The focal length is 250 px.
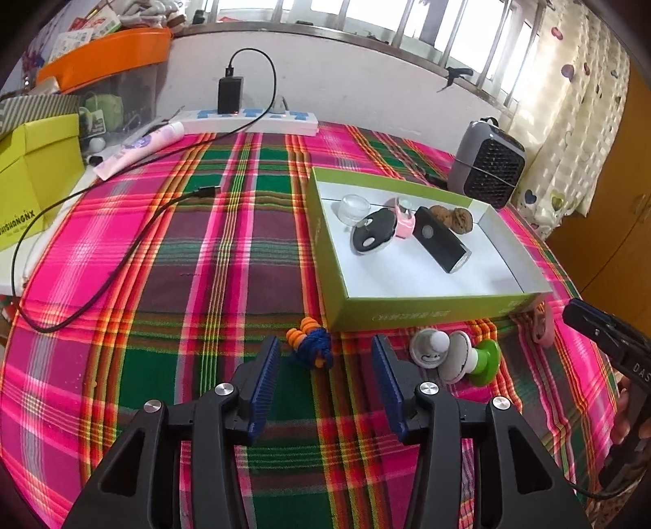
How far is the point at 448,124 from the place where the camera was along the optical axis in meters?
0.54

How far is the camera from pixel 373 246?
0.18 meters

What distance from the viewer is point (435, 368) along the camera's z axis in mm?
146

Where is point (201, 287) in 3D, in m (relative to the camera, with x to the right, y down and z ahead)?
(-0.082, 0.007, 0.151)

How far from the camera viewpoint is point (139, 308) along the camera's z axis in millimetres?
129

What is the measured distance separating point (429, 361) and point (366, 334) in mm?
44

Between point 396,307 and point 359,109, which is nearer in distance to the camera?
point 396,307

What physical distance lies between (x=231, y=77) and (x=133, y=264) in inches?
13.46

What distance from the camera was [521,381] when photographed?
0.15m

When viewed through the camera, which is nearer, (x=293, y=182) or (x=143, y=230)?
(x=143, y=230)

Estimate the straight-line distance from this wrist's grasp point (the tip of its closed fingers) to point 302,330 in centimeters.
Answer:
1.5

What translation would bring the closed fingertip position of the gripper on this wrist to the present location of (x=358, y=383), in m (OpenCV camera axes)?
(0.019, 0.026, 0.002)

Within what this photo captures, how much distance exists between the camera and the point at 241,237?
0.615 feet

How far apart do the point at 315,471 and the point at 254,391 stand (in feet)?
0.21

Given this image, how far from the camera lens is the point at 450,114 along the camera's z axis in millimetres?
514

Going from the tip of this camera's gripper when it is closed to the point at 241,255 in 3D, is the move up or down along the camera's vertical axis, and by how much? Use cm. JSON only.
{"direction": "up", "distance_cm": 5.0}

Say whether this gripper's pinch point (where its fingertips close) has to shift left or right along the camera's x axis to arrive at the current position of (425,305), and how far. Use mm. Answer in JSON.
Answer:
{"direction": "right", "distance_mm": 60}

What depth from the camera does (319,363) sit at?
12.4 centimetres

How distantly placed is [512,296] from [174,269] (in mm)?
258

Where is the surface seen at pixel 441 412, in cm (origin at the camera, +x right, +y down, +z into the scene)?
(3.6, 4.2, 6.3)

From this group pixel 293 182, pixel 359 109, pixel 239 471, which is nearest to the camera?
pixel 239 471

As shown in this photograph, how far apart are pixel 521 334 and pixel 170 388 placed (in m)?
0.28

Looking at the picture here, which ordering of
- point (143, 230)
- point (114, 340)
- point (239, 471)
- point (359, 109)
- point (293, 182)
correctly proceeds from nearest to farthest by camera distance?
point (239, 471)
point (114, 340)
point (143, 230)
point (293, 182)
point (359, 109)

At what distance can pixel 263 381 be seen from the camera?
85 mm

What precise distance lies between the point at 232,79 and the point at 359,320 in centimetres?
40.1

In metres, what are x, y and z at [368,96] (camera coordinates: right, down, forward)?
(0.101, -0.425, 0.474)

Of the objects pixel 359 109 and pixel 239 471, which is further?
pixel 359 109
